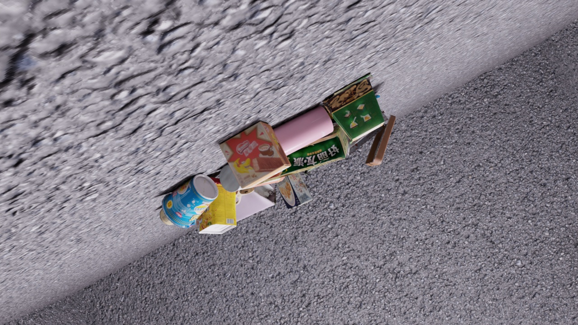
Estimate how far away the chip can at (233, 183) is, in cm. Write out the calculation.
Edge pixels: (219, 174), (279, 181)
Real size across the view ≈ 16.2 cm
Size in the image = sqrt((279 - 219)^2 + (181 - 174)^2) = 60 px
Focal length ≈ 410 px
Distance = focal length * real size / size in the image = 410 * 16.2 / 60 = 110.7 cm
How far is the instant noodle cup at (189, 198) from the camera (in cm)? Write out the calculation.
Edge pixels: (162, 221), (216, 185)
Real size across the view ≈ 15.3 cm
Size in the image = sqrt((216 - 162)^2 + (221 - 185)^2) = 65 px
Distance = focal length * real size / size in the image = 410 * 15.3 / 65 = 96.5 cm
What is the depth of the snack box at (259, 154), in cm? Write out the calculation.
Edge pixels: (229, 167), (278, 140)
Real size across the view ≈ 10.6 cm
Size in the image = sqrt((278 - 229)^2 + (167 - 140)^2) = 56 px
Distance = focal length * real size / size in the image = 410 * 10.6 / 56 = 77.6 cm
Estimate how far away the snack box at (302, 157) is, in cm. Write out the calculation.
Edge pixels: (262, 182), (343, 131)
Real size across the view ≈ 23.2 cm
Size in the image = sqrt((343 - 262)^2 + (182 - 131)^2) = 96 px
Distance = focal length * real size / size in the image = 410 * 23.2 / 96 = 99.1 cm
